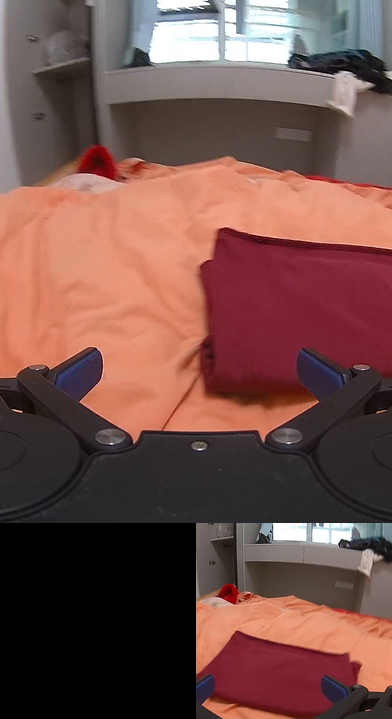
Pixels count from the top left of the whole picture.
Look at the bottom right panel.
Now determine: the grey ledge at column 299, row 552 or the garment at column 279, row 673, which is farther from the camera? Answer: the grey ledge
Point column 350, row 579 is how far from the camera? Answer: 2.22 metres
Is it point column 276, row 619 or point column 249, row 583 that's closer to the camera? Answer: point column 276, row 619
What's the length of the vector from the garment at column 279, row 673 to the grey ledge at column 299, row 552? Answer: 1.59 metres
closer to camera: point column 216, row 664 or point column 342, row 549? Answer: point column 216, row 664
